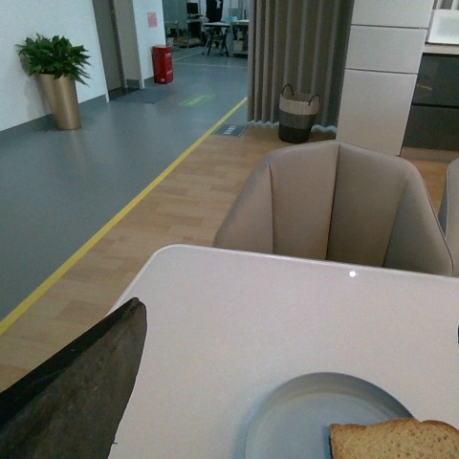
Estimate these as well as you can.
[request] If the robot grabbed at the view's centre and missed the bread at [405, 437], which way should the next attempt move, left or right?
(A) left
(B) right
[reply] (B)
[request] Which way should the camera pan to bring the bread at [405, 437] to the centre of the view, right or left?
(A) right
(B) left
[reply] (A)
